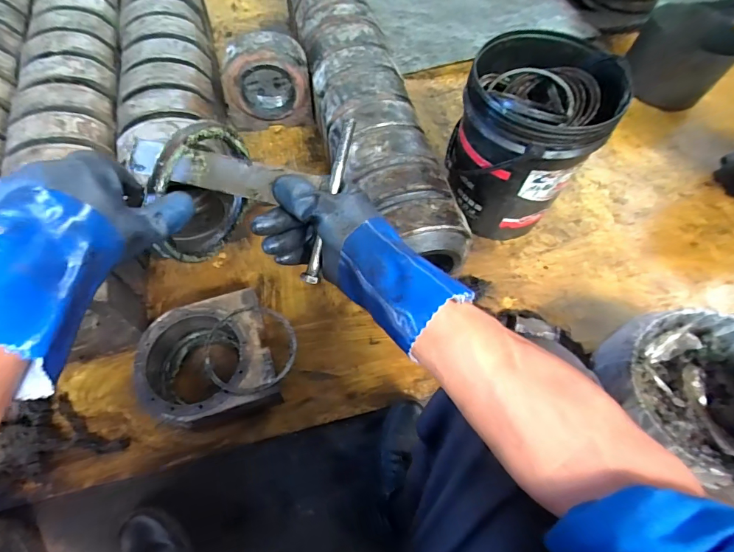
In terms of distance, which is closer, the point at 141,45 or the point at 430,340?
the point at 430,340

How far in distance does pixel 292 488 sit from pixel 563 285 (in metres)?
0.79

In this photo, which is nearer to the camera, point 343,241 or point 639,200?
point 343,241

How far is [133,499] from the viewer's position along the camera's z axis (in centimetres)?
75.7

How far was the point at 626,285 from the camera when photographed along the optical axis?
3.449 ft

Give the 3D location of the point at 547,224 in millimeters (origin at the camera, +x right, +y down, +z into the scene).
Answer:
(496, -141, 1128)

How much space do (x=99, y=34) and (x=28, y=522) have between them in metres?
1.16

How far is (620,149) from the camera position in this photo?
1334mm

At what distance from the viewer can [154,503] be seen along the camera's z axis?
0.76 m

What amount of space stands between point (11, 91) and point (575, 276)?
1.49 metres

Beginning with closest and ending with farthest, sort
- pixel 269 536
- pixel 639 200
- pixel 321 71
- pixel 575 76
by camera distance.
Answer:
pixel 269 536, pixel 575 76, pixel 321 71, pixel 639 200

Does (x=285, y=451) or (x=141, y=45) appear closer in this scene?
(x=285, y=451)

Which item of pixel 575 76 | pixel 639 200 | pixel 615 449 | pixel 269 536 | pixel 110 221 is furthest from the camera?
pixel 639 200

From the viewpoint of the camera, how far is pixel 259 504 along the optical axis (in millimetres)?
756

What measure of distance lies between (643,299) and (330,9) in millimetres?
1130

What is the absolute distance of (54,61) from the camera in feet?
3.27

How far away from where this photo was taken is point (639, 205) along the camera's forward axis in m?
1.22

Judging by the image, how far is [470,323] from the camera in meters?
0.33

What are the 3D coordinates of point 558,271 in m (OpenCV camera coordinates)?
(0.493, -0.012, 1.058)

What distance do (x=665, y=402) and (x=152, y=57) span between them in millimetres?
1409

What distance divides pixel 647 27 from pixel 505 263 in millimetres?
1013

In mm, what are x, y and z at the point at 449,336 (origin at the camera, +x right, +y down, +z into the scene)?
(66, 48, 324)
